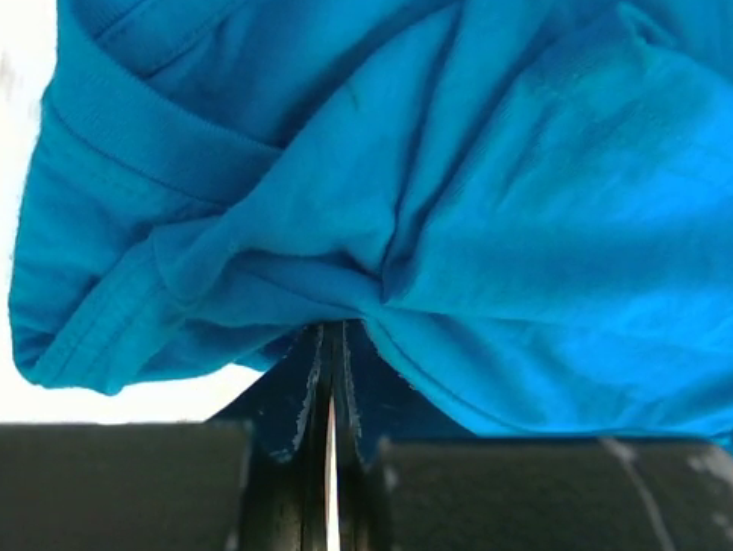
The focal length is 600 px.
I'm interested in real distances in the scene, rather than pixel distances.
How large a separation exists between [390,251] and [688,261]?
8.6 cm

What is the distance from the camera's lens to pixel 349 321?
135 mm

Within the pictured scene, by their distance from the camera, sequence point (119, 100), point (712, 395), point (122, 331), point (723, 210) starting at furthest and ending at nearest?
1. point (712, 395)
2. point (723, 210)
3. point (122, 331)
4. point (119, 100)

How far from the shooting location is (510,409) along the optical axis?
0.184 metres

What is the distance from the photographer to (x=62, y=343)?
12.2 centimetres

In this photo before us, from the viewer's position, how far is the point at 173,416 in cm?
16.4

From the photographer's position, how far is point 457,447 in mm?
34

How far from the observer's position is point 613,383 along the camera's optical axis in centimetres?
19.2

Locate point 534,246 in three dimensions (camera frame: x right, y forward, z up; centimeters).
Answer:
(4.1, 14.7, 0.7)

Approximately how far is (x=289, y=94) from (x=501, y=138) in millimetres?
47

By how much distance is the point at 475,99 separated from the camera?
0.394 feet

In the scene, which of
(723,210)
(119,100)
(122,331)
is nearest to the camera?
(119,100)

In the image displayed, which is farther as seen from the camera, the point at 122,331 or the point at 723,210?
the point at 723,210

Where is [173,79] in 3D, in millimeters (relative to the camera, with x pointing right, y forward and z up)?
(-35, 105, 36)

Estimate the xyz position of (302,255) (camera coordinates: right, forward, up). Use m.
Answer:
(-0.014, 0.129, 0.004)

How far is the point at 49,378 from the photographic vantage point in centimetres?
12.6

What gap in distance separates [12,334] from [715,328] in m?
0.186

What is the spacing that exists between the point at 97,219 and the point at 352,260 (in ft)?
0.181

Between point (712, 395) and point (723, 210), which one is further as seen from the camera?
point (712, 395)

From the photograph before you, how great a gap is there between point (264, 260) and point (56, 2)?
6.1 centimetres

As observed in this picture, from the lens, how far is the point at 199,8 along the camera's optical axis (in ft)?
0.324

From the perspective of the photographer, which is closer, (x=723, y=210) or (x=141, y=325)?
(x=141, y=325)

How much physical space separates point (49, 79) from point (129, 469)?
0.092 m
